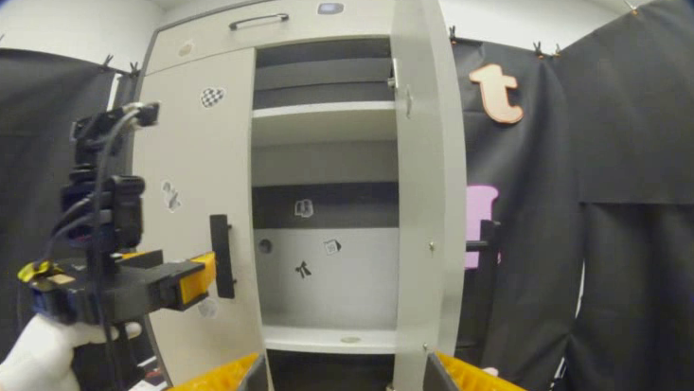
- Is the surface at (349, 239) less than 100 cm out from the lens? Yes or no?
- Yes
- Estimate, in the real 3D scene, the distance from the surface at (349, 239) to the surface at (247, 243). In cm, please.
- 26.9 cm
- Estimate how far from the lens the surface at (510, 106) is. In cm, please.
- 71.0 cm
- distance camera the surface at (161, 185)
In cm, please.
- 42.8 cm
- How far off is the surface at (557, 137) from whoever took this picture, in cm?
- 69.0 cm
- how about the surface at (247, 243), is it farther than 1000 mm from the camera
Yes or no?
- No
